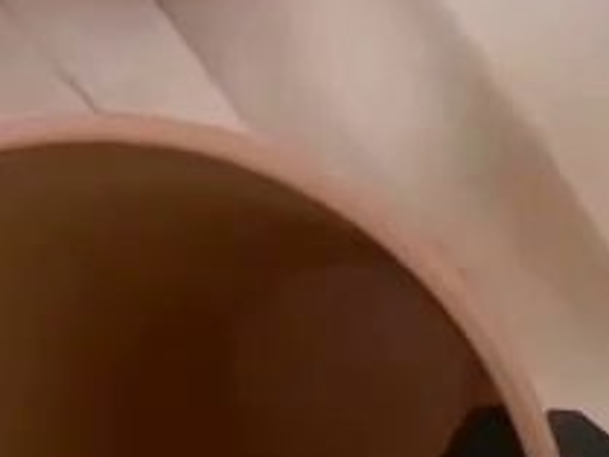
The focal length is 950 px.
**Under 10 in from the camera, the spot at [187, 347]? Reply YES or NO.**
YES

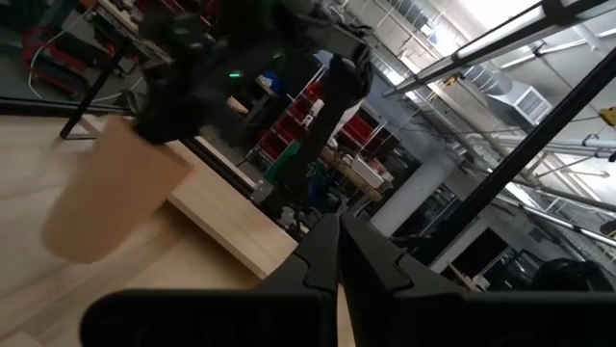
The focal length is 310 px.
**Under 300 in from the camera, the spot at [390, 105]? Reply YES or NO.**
YES

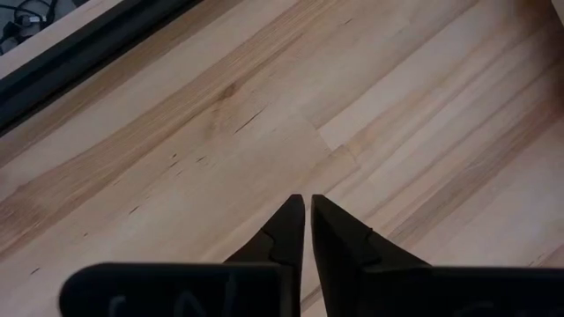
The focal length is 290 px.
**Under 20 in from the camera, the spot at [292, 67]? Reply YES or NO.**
YES

